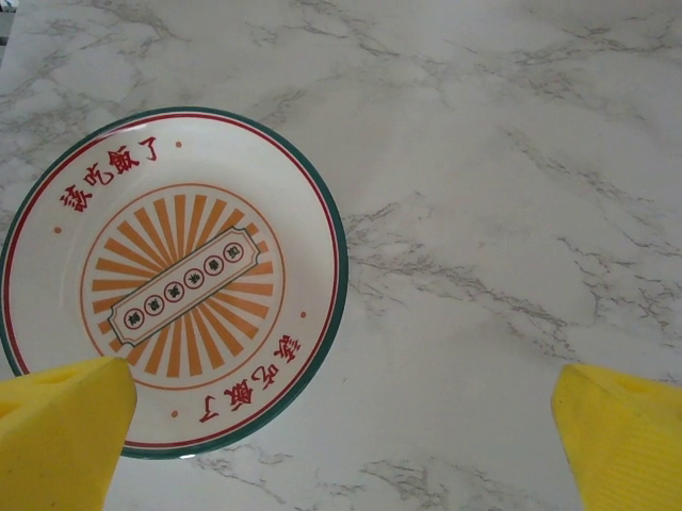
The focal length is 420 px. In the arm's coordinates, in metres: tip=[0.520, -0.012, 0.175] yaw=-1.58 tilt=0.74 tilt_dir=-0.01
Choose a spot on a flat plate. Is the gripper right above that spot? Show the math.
Flat plate: at (176, 281)
Spot straight below the gripper: (343, 361)
Gap right in the picture ≈ -0.101 m
Gap up in the picture ≈ 0.046 m
Picture right, in the arm's axes = (cos(yaw), sin(yaw)) = (cos(-1.58), sin(-1.58)) = (-0.009, -1.000)
Picture up, in the arm's axes = (-sin(yaw), cos(yaw)) = (1.000, -0.009)
Move = gap right × picture right + gap up × picture up = -0.101 × (-0.009, -1.000) + 0.046 × (1.000, -0.009) = (0.047, 0.101) m
New position = tip + move = (0.520, -0.012) + (0.047, 0.101) = (0.567, 0.089) m
Distance to move = √(0.047² + 0.101²) = 0.111 m
Lined up (within 0.02 m)? 0.111 ≥ 0.02, so no
